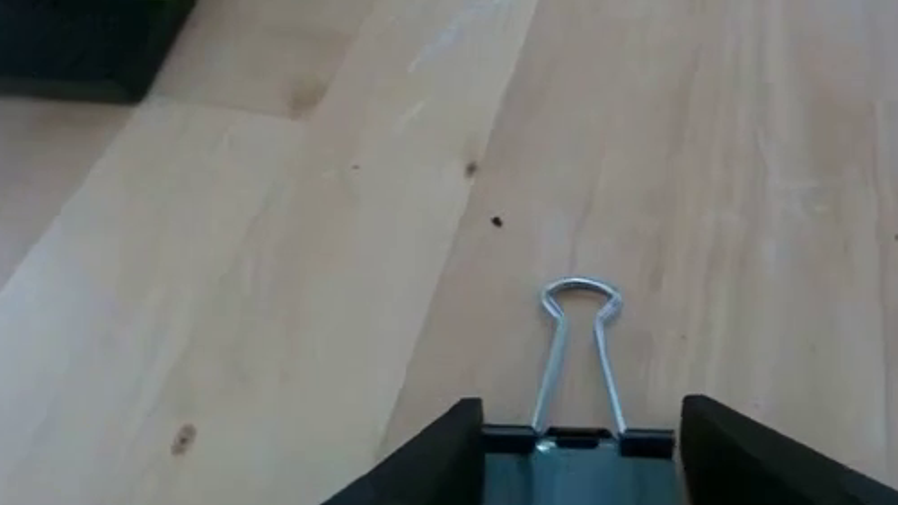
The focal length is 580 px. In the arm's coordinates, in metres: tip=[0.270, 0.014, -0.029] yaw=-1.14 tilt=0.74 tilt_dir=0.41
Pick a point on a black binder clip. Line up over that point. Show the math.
Black binder clip: pixel (582, 489)
Spot straight below the gripper: (579, 416)
Error right in the picture: about -0.002 m
Error up in the picture: about -0.016 m
Picture right, in the arm's axes = (cos(yaw), sin(yaw)) = (cos(-1.14), sin(-1.14)) = (0.418, -0.909)
Picture up, in the arm's axes = (-sin(yaw), cos(yaw)) = (0.909, 0.418)
Move = error right * picture right + error up * picture up = -0.002 * (0.418, -0.909) + (-0.016) * (0.909, 0.418) = (-0.015, -0.005) m
New position = tip + move = (0.270, 0.014) + (-0.015, -0.005) = (0.255, 0.009) m
Length of the move = sqrt((-0.015)^2 + (-0.005)^2) = 0.016 m
Lined up before moving (within 0.02 m)? 0.016 < 0.02, so yes
